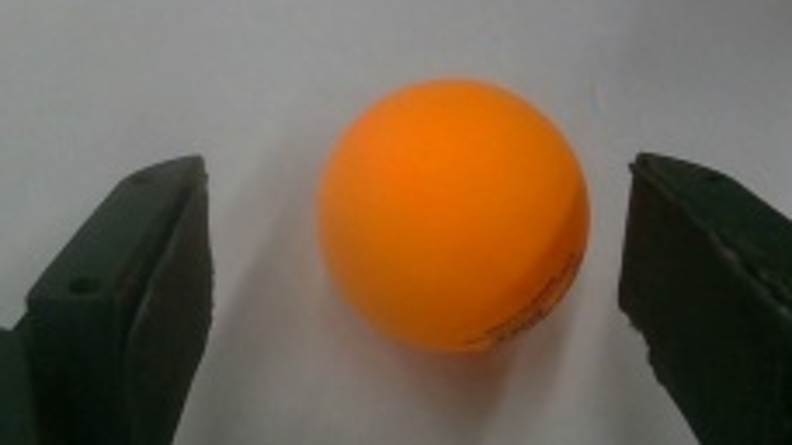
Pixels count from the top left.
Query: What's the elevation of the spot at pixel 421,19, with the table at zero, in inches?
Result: Approx. 0.0 in.
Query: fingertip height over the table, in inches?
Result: Approx. 0.9 in.
